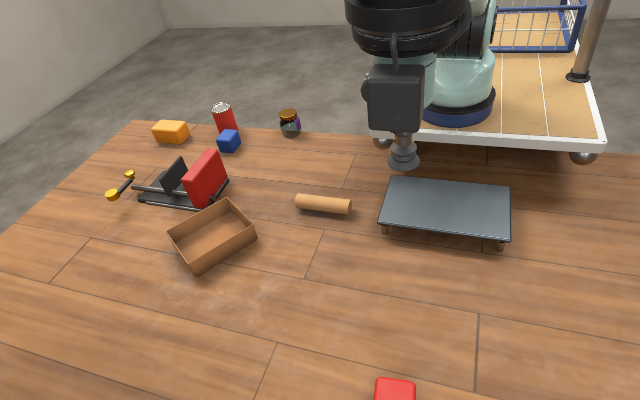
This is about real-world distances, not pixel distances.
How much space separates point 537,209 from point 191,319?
0.753 metres

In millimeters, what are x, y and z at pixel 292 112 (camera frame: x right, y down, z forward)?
(-80, -255, 1164)

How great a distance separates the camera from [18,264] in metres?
0.955

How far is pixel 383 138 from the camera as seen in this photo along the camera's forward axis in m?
0.921

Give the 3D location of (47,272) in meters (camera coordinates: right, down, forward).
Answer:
(-0.630, 0.168, 0.922)

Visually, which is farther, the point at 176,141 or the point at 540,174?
the point at 176,141

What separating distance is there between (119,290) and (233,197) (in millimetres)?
336

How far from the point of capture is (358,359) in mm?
673

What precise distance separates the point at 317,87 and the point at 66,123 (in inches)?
82.81

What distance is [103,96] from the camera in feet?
11.830

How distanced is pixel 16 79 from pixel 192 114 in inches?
59.32

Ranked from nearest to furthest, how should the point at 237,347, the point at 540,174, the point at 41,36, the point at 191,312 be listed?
the point at 237,347 → the point at 191,312 → the point at 540,174 → the point at 41,36

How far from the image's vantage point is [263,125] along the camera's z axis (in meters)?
2.859

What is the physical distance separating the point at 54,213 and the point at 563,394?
121.3 cm

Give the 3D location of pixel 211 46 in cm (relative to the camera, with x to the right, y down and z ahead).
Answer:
(-112.9, -159.7, 415.4)

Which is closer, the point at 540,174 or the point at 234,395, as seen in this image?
the point at 234,395

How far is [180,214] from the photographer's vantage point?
3.306ft

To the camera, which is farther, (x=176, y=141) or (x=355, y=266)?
(x=176, y=141)

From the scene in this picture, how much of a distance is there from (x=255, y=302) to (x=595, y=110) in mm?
815

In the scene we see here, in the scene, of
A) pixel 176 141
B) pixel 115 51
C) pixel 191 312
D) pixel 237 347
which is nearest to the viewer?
pixel 237 347

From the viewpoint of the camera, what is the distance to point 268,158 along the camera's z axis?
1.133 meters

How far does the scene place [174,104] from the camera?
10.811 ft

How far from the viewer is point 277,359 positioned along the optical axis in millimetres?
692
